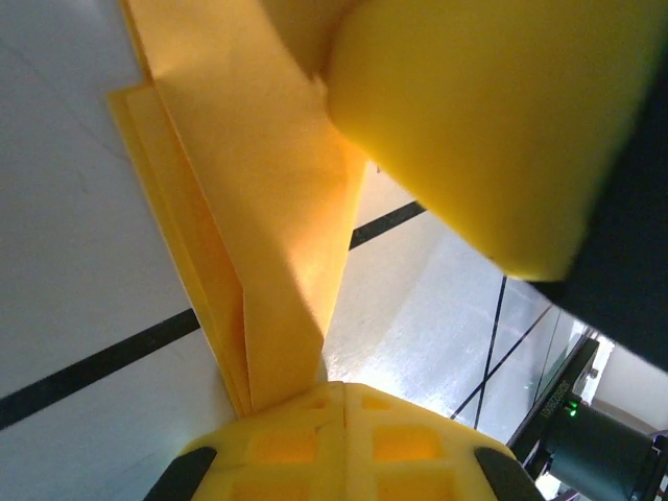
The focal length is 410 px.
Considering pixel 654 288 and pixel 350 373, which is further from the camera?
pixel 350 373

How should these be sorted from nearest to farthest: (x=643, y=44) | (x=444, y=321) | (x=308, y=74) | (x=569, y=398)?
1. (x=643, y=44)
2. (x=308, y=74)
3. (x=444, y=321)
4. (x=569, y=398)

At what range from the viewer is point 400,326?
0.107 metres

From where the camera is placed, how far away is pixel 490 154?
0.136 feet

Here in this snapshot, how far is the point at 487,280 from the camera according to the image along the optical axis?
5.56 inches

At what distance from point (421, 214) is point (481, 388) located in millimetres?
117

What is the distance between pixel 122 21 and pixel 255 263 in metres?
0.035

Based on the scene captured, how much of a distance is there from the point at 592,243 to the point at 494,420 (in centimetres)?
20.7

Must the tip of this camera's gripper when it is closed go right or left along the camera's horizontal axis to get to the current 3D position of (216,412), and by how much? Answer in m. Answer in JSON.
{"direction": "left", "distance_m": 0.021}

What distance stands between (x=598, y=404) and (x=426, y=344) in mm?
664

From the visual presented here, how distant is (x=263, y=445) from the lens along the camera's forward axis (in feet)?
0.226

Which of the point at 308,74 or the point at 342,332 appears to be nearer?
the point at 308,74

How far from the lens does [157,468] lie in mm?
64

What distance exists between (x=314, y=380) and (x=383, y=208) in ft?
0.126

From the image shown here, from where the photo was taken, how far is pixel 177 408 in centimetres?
6.4

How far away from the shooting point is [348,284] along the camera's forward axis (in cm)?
8.5

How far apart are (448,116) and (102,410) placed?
57 millimetres

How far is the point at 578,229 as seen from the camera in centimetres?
3.9

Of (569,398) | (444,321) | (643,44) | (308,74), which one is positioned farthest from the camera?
(569,398)

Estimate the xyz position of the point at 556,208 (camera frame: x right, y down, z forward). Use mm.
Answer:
(21, -4, 39)

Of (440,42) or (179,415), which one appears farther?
(179,415)

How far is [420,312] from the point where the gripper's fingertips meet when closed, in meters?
0.034

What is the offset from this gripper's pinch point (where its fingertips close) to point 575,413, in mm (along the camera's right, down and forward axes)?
(184, 88, 217)

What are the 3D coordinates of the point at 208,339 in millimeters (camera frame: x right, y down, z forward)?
(-19, 13, 64)

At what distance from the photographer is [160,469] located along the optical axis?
2.56 inches

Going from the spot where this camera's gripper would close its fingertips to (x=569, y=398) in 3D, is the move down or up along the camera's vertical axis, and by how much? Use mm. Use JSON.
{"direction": "down", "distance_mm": 81}

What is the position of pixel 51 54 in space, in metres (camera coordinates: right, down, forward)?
(-0.027, -0.019, 0.039)
